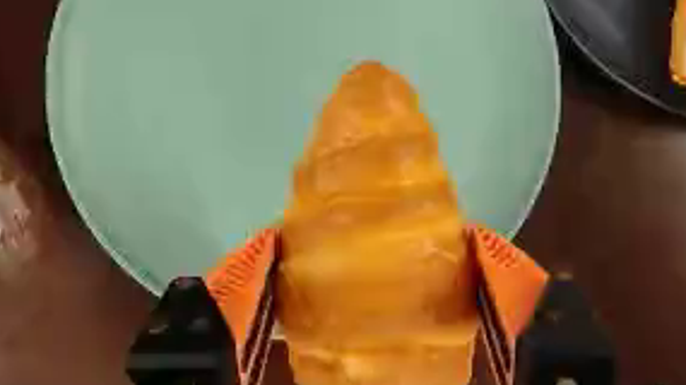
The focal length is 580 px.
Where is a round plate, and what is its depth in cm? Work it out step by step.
Pixel: (193, 58)
Opposite edges: (47, 92), (546, 10)
Apparent size = sqrt((546 - 47)^2 + (92 - 10)^2) = 506 px
Actual size ≈ 25.3 cm
Distance from the camera = focal length * actual size / apparent size = 580 * 25.3 / 506 = 29.0 cm
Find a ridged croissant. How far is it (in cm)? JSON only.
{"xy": [379, 301], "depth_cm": 16.7}
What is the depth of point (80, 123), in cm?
28.0
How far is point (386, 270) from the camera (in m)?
0.17
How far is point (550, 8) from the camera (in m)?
0.31
